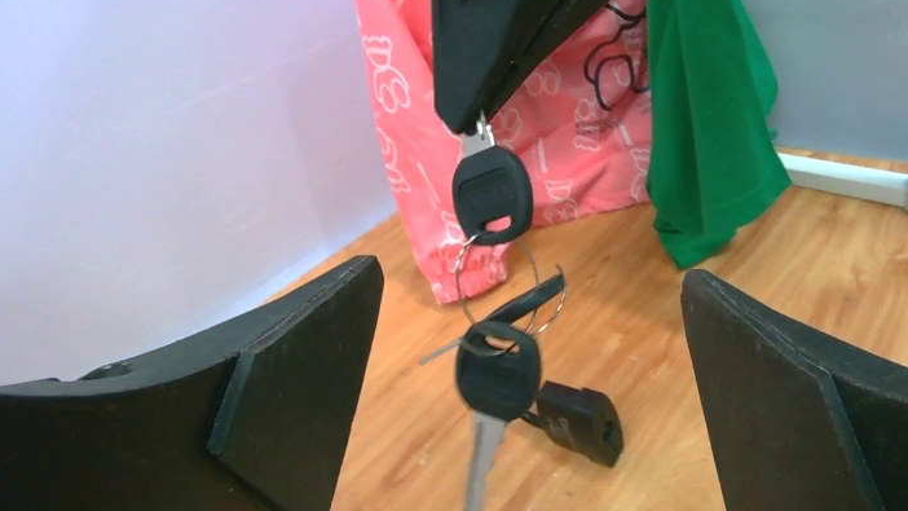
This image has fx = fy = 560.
The length of the key at (492, 188) is about 36 millimeters.
The key at (492, 188) appears at a camera distance of 160 millimeters.
